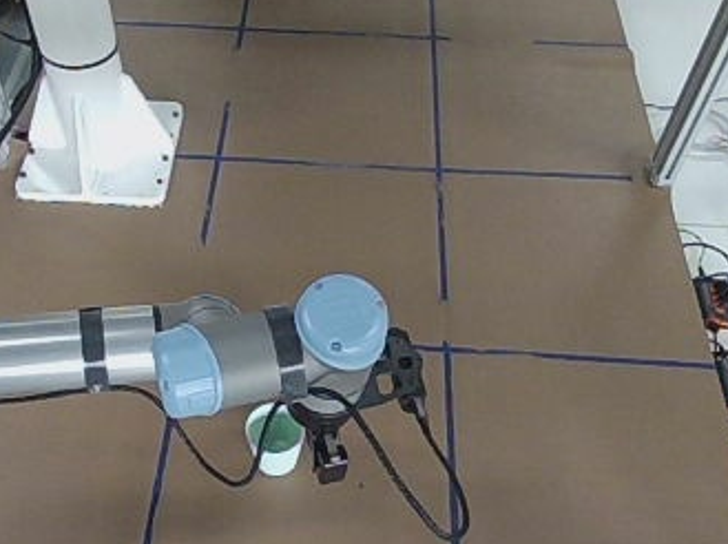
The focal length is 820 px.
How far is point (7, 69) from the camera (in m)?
1.39
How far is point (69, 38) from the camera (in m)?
1.23
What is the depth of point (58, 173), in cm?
143.7
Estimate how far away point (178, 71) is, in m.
1.63
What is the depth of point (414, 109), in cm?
156.6
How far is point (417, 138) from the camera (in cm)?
151.7
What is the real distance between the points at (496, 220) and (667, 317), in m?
0.32
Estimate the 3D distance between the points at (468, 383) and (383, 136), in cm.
56.0
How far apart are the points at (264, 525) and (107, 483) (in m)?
0.23
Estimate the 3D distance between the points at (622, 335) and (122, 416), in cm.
76.6
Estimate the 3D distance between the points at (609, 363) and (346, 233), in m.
0.47
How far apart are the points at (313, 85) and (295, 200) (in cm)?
33.3
